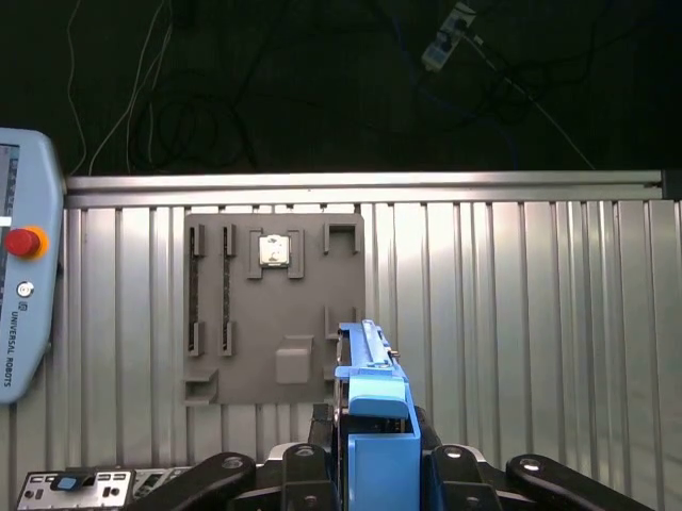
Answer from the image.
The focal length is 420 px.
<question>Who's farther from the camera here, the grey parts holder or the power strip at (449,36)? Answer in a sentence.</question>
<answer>The power strip is farther.</answer>
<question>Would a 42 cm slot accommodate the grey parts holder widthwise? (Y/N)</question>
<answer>Y</answer>
